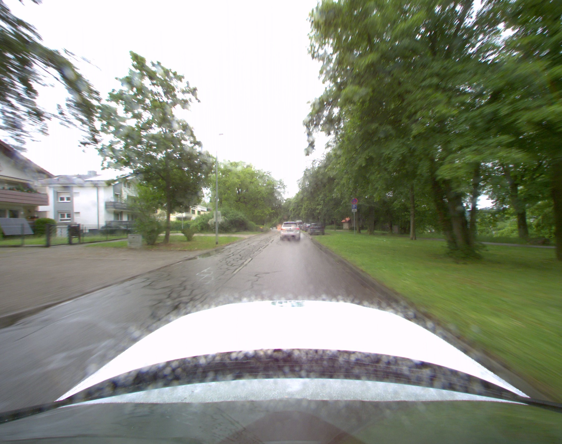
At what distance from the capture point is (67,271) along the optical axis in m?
7.29

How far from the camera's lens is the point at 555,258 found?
907 centimetres

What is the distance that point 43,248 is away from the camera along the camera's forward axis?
40.9 feet

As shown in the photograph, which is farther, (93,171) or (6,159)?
(93,171)

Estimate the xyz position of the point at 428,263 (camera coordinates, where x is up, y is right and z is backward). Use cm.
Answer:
(-137, 473, -690)

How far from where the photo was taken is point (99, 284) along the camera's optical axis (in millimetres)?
5877

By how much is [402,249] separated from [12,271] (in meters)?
15.9

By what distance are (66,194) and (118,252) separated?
2837 centimetres

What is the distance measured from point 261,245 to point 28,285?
10.5m

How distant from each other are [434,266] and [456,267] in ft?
2.50

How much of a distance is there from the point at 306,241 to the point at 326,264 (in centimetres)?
910

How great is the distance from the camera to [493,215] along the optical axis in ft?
70.4

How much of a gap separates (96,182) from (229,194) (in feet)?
74.0

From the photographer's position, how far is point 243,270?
22.0 ft

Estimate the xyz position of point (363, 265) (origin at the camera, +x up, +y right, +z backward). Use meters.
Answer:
(-1.33, 2.36, -6.32)

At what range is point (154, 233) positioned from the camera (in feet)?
46.8

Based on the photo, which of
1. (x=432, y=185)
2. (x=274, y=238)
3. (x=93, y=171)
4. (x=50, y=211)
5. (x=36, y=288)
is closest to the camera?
(x=36, y=288)

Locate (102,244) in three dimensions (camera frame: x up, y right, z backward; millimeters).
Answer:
(-1541, -11793, -13603)

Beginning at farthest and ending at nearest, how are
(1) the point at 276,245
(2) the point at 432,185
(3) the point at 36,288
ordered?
(1) the point at 276,245
(2) the point at 432,185
(3) the point at 36,288

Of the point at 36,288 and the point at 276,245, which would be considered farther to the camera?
the point at 276,245

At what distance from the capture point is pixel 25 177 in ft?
74.2

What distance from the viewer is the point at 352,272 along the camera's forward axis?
6.46 metres

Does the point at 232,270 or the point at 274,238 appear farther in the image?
the point at 274,238
